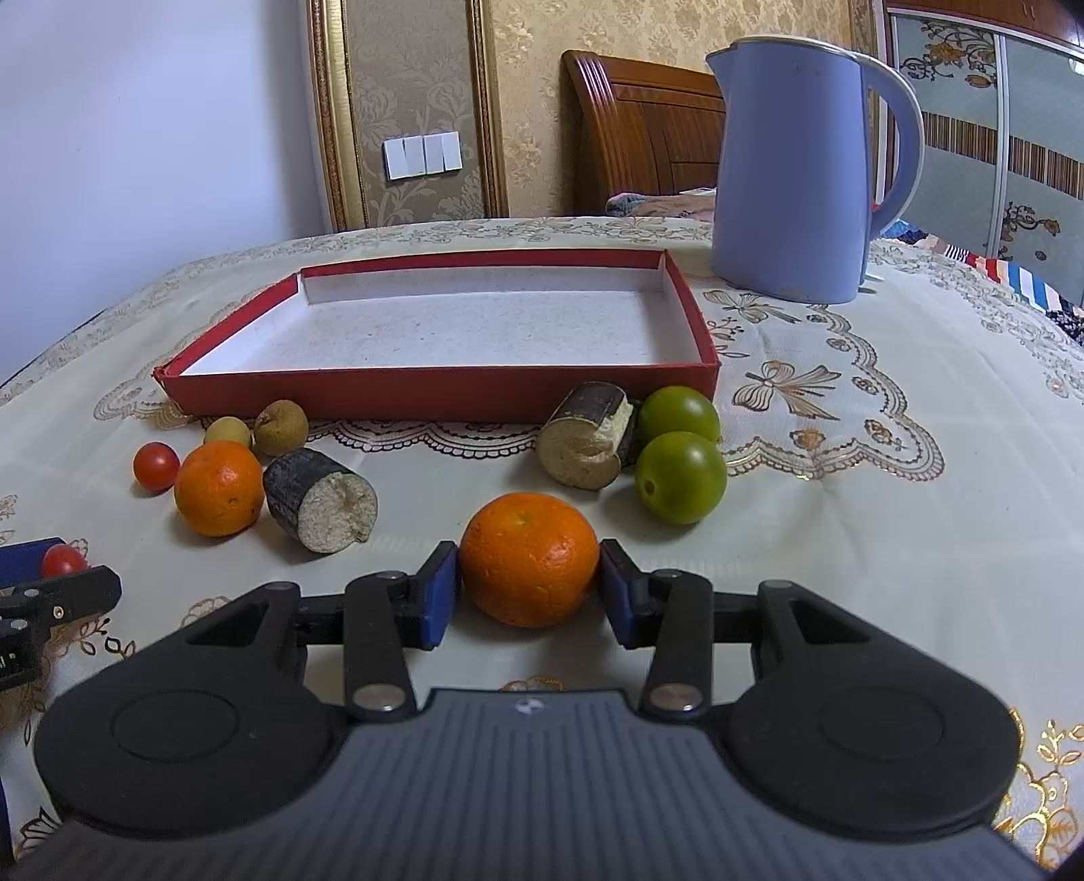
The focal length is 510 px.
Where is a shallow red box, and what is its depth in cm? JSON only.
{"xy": [468, 335], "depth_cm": 33.6}
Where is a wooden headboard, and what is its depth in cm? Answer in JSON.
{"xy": [652, 120], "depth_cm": 119.9}
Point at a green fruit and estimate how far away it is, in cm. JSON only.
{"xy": [679, 469], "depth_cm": 17.3}
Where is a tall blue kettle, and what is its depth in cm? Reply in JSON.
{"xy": [796, 218], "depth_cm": 35.0}
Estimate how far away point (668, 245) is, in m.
0.517
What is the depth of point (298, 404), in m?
0.252
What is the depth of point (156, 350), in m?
0.396
